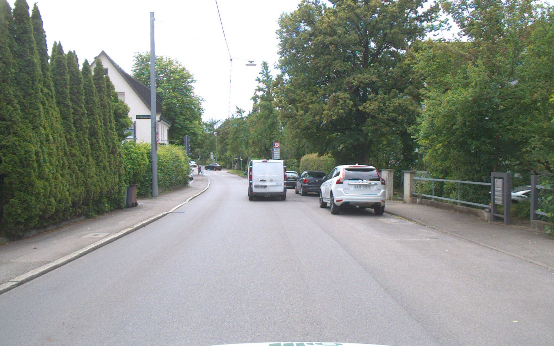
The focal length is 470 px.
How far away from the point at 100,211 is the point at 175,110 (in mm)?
43314

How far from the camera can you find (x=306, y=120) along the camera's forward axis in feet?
88.6

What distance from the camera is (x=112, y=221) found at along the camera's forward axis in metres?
14.0

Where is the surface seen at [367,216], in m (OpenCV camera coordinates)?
(2.79, 1.45, 15.15)

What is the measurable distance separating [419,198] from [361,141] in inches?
332

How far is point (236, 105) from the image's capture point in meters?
72.1

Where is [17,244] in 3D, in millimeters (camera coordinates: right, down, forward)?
(-5495, 1474, 9700)

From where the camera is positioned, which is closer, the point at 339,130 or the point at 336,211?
the point at 336,211

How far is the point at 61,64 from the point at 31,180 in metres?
4.10

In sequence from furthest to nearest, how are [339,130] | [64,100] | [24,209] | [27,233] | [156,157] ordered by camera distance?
[339,130], [156,157], [64,100], [27,233], [24,209]

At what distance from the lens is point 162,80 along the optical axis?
200 feet

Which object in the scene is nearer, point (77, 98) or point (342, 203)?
point (77, 98)

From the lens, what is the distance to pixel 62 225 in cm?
1255

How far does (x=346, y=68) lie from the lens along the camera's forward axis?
2623cm

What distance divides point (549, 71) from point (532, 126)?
1.70 metres

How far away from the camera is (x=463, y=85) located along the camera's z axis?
12.6 metres

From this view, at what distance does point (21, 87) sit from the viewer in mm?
10168

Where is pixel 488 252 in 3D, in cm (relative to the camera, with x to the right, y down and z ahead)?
(391, 148, 882)

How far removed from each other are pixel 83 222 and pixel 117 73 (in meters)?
33.6

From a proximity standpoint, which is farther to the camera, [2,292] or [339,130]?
[339,130]

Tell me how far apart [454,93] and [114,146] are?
11.2 metres

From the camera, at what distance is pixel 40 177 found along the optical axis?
10346 mm

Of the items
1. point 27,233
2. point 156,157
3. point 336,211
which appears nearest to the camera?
point 27,233
